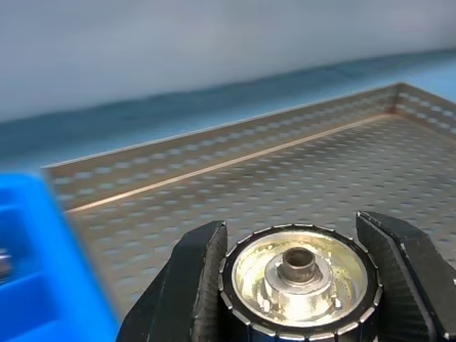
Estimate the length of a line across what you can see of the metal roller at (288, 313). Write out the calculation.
Real span ≈ 2.8 cm
Edges: (226, 313), (377, 313)
Apparent span = 377 - 226 = 151 px
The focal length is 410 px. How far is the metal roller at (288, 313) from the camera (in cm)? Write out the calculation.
Depth = focal length · real span / apparent span = 410 · 2.8 / 151 = 7.6 cm
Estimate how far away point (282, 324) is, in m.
0.073
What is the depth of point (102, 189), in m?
0.334
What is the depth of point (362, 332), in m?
0.074
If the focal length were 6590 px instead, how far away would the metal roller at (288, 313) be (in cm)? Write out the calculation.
Depth = focal length · real span / apparent span = 6590 · 2.8 / 151 = 122.2 cm
